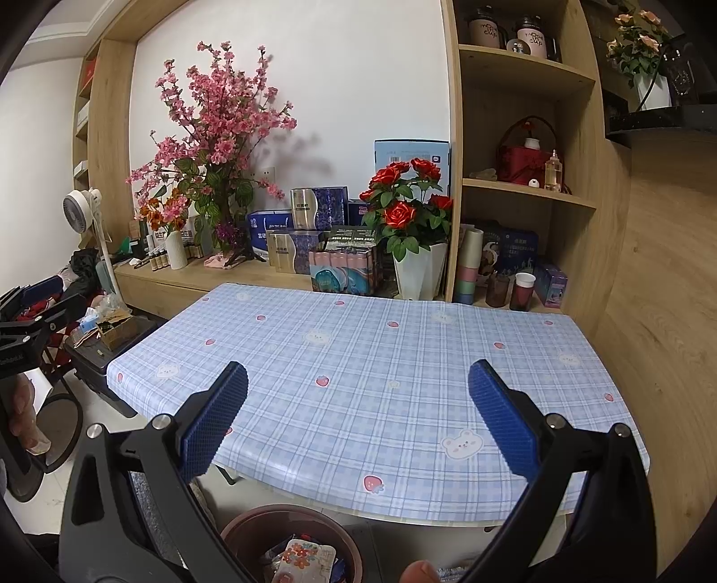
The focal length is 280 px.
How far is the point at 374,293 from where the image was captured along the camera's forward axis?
2.949 feet

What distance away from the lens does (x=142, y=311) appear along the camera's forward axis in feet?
4.27

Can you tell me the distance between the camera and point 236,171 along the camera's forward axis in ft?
3.47

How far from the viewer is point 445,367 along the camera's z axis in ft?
1.73

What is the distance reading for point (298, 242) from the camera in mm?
1019

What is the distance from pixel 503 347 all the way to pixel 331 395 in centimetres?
40.3

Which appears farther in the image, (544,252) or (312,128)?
(312,128)

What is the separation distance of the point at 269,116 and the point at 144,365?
93.3 cm

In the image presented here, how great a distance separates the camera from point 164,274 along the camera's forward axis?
1.17 meters

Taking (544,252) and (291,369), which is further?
(544,252)

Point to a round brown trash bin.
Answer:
(287,538)

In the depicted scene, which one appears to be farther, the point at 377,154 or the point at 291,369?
the point at 377,154

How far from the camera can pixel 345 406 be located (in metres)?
0.45

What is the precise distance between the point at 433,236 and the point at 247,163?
97.3cm

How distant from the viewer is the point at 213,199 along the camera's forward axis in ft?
3.57

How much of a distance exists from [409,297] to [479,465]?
1.859ft

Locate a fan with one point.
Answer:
[81, 215]

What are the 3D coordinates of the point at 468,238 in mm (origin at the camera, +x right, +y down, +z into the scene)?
(303, -136, 721)

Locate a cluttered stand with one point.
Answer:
(101, 361)

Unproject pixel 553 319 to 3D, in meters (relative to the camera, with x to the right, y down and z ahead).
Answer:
(0.573, 0.093, 0.666)
